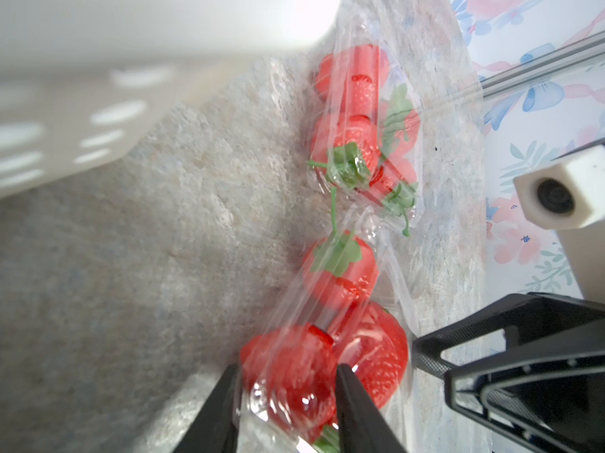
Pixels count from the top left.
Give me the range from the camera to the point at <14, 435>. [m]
0.063 m
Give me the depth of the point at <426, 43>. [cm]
34.3 cm
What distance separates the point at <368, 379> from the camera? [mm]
108 mm
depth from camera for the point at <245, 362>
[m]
0.101 m
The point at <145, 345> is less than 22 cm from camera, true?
yes
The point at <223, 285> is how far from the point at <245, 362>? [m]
0.031 m
